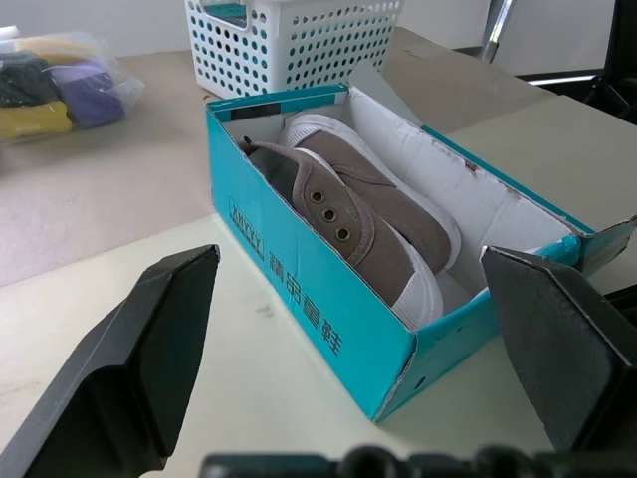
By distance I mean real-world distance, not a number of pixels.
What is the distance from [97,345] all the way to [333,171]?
0.688 ft

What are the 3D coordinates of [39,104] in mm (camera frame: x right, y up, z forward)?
(-272, 134, 376)

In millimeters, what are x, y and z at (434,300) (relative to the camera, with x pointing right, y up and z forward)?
(59, -30, 199)

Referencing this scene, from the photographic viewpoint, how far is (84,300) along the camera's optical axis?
0.843ft

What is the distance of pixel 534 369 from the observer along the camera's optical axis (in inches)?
3.13

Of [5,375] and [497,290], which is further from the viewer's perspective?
[5,375]

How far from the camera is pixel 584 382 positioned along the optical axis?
0.215ft

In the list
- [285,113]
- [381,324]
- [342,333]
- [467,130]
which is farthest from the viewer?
[467,130]

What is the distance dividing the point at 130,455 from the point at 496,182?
24.4cm

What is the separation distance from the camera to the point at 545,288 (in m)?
0.076

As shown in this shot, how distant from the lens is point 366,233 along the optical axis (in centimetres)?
21.9

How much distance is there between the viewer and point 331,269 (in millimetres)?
192

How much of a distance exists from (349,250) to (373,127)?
15.2 centimetres

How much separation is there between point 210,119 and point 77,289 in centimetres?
14.8

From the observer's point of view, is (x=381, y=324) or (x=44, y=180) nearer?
(x=381, y=324)

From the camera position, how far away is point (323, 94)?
0.327 metres

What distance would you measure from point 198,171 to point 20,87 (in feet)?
0.589

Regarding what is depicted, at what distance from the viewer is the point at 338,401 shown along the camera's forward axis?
0.222m

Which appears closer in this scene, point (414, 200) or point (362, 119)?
point (414, 200)

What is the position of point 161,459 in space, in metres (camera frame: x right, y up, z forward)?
(-0.029, -0.041, 0.073)

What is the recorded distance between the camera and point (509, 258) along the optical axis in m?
0.092

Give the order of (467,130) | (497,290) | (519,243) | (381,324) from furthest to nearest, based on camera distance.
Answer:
1. (467,130)
2. (519,243)
3. (381,324)
4. (497,290)

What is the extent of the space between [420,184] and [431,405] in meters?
0.159
